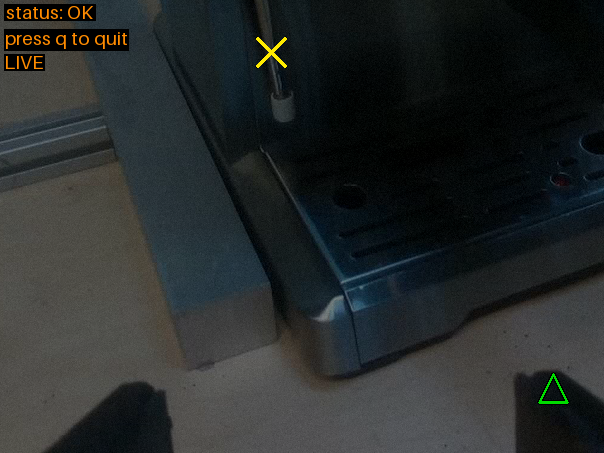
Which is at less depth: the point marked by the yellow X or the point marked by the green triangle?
The point marked by the green triangle.
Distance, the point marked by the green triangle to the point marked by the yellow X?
30.6 centimeters.
